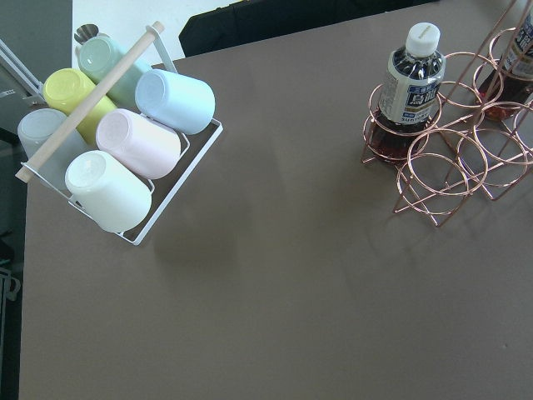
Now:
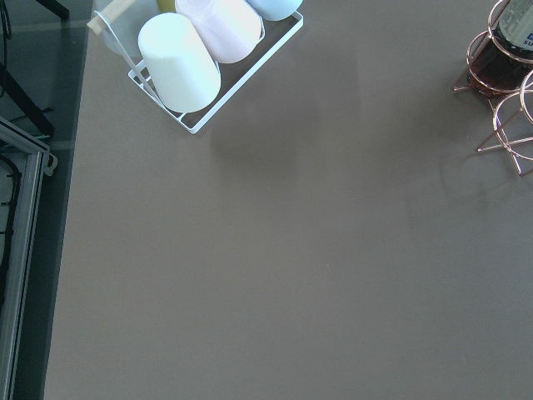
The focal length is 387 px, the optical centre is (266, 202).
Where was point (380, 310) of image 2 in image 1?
[340, 383]
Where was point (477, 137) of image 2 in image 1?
[392, 200]
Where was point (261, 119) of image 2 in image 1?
[199, 219]
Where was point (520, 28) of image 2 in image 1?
[395, 110]
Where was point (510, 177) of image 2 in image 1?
[429, 230]
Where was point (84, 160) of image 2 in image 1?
[33, 291]
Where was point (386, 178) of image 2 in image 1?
[320, 253]
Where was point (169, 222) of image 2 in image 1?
[124, 337]
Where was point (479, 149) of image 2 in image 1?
[395, 211]
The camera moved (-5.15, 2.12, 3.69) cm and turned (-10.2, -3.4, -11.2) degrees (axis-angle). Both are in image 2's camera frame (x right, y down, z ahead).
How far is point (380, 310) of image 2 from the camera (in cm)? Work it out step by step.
Match in image 1: (340, 383)
Lens distortion: small
Corrected for the turn = (340, 383) rotated by (10.2, 3.4, 11.2) degrees = (330, 319)
Parallax in x = 330 - 380 = -50 px
Pixels from centre = 330 - 266 = 64 px
Depth = (focal length · move right - pixels from centre · move ahead) / parallax = (387 · (-5.15) - 64 · 3.69) / (-50) = (-1993.05 - 236.16) / (-50) = -2229.21 / (-50) = 44.6 cm
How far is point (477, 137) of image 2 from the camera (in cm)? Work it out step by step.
Match in image 1: (392, 200)
Lens distortion: small
Corrected for the turn = (392, 200) rotated by (10.2, 3.4, 11.2) degrees = (424, 158)
Parallax in x = 424 - 477 = -53 px
Pixels from centre = 424 - 266 = 158 px
Depth = (focal length · move right - pixels from centre · move ahead) / parallax = (387 · (-5.15) - 158 · 3.69) / (-53) = (-1993.05 - 583.02) / (-53) = -2576.07 / (-53) = 48.6 cm
